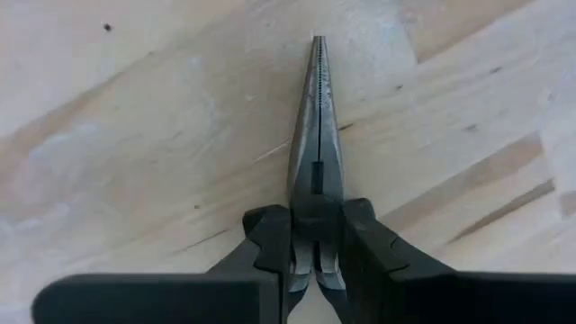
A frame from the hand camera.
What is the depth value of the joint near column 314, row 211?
92 millimetres.
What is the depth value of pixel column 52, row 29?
70 millimetres.
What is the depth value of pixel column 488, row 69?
75 millimetres.
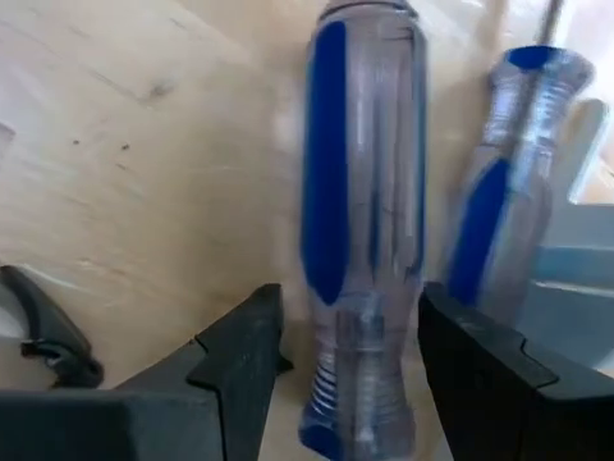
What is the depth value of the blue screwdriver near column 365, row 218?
91 millimetres.
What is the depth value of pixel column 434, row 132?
121 millimetres.
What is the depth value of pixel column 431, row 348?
92 millimetres.
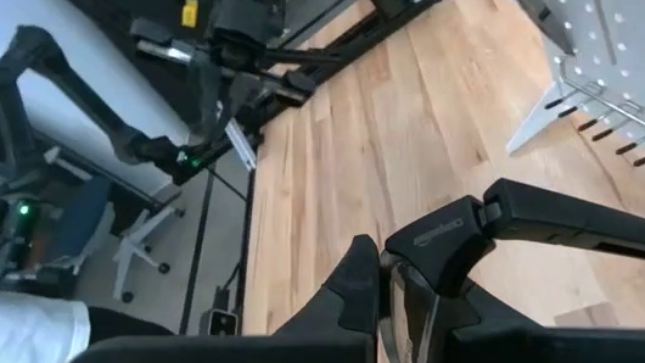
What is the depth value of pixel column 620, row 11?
236 millimetres.
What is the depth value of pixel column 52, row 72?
752 millimetres.
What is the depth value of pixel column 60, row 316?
775 millimetres.
